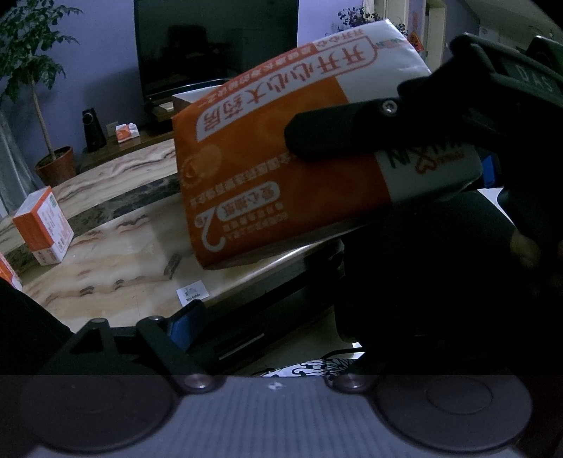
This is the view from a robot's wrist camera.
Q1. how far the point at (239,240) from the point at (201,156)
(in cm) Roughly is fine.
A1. 4

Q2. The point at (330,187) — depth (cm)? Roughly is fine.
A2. 8

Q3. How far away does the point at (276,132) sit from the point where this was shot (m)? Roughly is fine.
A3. 0.09

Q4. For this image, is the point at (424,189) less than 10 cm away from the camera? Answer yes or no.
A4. yes

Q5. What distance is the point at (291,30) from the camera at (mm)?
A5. 1408

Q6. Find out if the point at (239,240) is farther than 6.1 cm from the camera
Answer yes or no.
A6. yes

